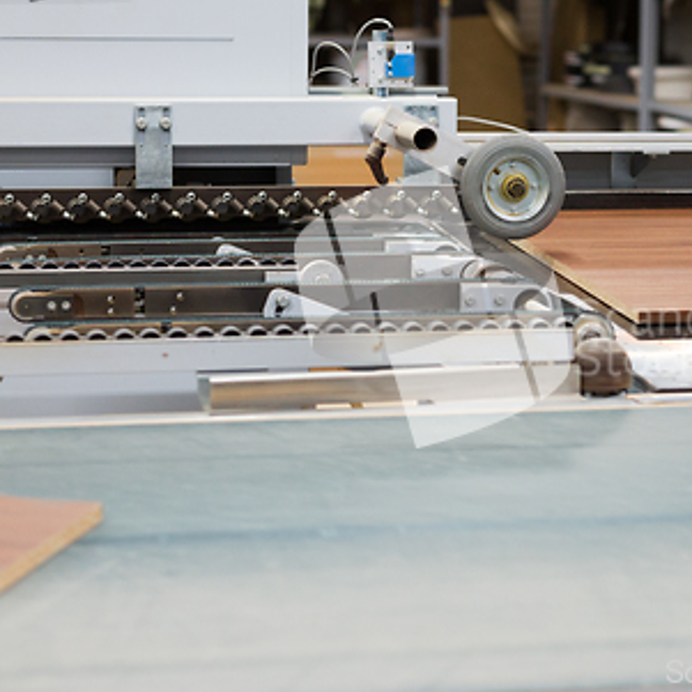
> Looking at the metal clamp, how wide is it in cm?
5 cm
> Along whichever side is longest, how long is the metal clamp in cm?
11 cm
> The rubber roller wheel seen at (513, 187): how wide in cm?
13 cm
